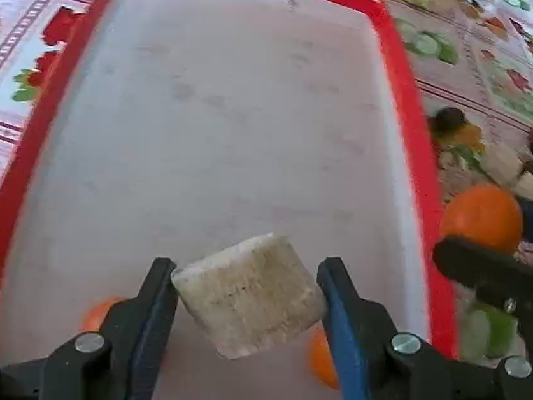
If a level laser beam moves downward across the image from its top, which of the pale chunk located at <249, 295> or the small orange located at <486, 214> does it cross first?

The small orange.

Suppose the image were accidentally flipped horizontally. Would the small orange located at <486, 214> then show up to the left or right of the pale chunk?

Left.

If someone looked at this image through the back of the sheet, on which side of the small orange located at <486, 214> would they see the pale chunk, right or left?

Right.

